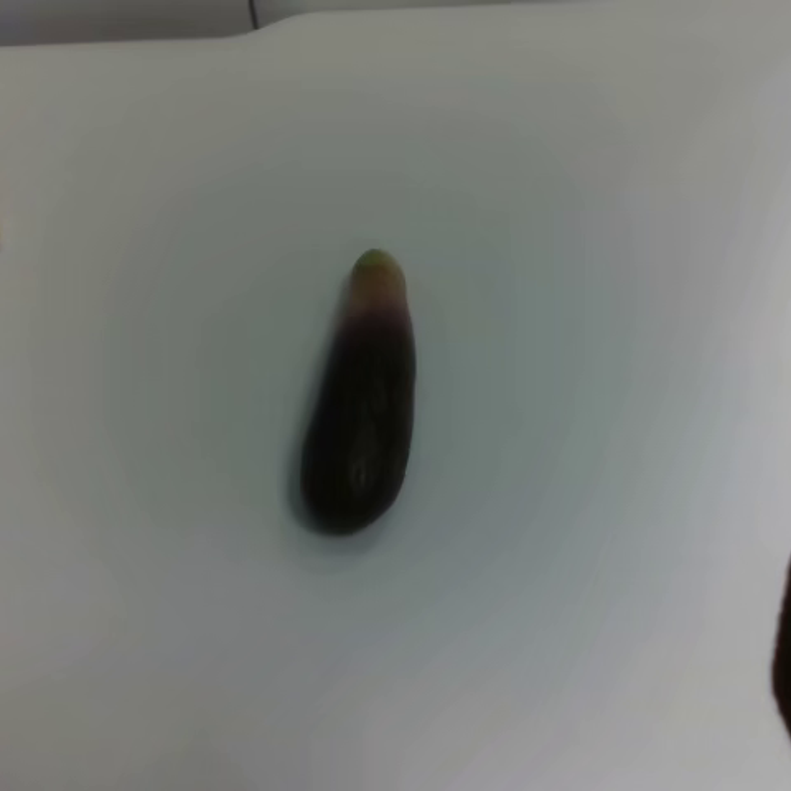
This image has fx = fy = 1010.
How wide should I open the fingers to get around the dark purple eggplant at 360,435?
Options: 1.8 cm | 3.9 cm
3.9 cm
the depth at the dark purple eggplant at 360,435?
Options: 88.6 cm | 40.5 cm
40.5 cm
